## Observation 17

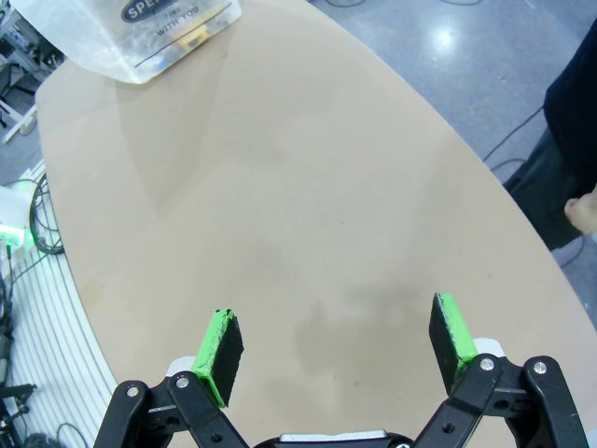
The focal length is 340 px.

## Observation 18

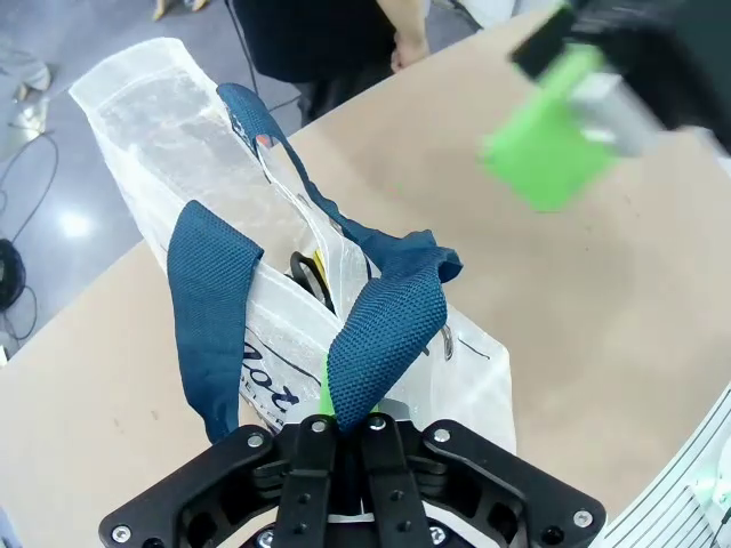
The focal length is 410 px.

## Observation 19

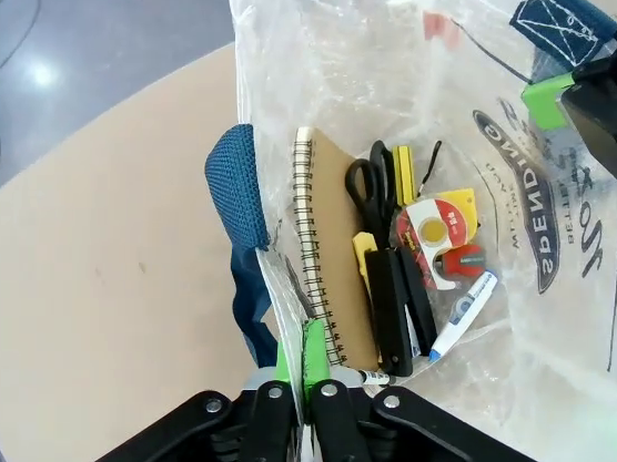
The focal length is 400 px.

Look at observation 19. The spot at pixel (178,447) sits 8.6 cm from the camera.
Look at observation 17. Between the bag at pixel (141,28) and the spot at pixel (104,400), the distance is 69.3 cm.
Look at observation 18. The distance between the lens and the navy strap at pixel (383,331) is 12.3 cm.
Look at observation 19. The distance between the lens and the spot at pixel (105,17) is 138.2 cm.
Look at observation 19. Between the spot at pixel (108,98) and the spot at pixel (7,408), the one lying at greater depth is the spot at pixel (108,98).
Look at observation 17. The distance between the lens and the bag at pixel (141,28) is 43.7 cm.
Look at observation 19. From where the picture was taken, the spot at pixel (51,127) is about 134.5 cm away.
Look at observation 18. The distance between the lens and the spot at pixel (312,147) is 47.5 cm.
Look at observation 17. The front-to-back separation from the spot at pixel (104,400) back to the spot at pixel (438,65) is 90.6 cm.
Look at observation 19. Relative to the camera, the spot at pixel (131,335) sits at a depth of 40.6 cm.
